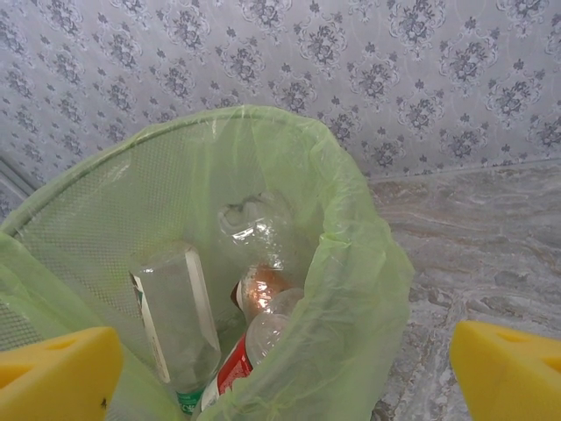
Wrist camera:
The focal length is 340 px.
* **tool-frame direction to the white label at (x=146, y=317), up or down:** down
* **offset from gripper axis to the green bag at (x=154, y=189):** 119 millimetres to the left; 46 millimetres down
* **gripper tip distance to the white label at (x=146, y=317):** 263 millimetres
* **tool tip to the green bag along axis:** 228 millimetres
